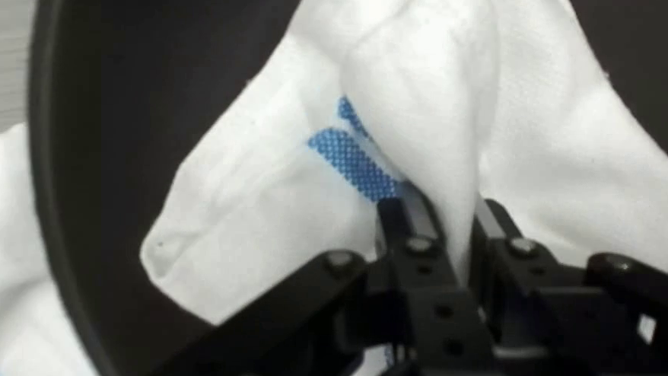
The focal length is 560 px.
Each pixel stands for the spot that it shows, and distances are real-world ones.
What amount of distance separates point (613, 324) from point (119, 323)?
17.3 centimetres

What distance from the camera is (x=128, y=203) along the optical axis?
0.692ft

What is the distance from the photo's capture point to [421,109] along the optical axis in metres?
0.143

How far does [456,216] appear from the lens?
0.482 feet

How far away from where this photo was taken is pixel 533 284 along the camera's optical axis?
0.116 metres

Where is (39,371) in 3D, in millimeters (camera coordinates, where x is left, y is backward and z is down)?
(134, -259, 83)

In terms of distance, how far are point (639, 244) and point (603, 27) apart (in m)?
0.072

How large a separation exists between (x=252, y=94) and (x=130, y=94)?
0.175 feet

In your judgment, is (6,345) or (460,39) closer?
(460,39)

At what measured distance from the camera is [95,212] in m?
0.201

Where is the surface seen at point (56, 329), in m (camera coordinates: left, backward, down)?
(0.122, -0.249, 0.062)

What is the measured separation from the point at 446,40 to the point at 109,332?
6.18 inches

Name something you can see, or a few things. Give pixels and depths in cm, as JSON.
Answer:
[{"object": "towel", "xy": [432, 90], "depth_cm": 14.2}]

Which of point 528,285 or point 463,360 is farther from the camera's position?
point 528,285

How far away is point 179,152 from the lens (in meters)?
0.217

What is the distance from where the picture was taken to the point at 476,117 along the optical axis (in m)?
0.152

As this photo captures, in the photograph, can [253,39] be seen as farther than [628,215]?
Yes

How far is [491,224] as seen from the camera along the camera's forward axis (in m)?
0.144
